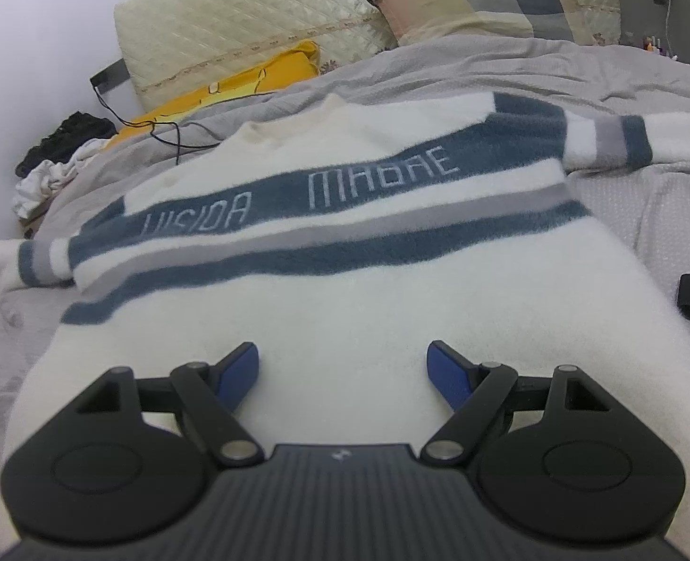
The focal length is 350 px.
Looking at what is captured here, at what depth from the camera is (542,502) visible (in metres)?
0.040

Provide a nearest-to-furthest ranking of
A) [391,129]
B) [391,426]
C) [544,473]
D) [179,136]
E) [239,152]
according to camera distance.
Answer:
[544,473]
[391,426]
[391,129]
[239,152]
[179,136]

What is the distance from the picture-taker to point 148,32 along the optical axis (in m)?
0.747

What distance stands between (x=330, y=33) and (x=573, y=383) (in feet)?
3.475

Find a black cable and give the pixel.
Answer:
[172, 133]

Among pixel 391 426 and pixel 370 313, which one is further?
pixel 370 313

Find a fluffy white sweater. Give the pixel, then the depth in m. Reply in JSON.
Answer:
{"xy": [337, 303], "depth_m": 0.208}

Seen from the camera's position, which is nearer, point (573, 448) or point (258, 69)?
point (573, 448)

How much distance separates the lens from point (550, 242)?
0.646ft

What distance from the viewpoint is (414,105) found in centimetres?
39.6

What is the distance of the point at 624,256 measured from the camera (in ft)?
0.545

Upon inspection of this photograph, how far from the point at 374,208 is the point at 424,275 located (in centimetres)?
8.4

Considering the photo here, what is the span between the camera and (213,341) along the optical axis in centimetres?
20.3

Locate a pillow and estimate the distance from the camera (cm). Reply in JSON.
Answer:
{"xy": [479, 6], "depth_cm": 66.1}

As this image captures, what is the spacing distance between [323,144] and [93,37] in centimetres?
116.6

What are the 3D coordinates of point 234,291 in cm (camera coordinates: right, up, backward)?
(-7.5, -0.8, -22.9)

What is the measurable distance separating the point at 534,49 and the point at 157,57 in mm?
1044

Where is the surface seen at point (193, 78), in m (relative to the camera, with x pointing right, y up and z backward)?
(-0.461, 0.608, -0.861)

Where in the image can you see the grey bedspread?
(643,199)

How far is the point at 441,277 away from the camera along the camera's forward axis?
0.201 metres

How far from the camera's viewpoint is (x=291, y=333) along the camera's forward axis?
7.79 inches
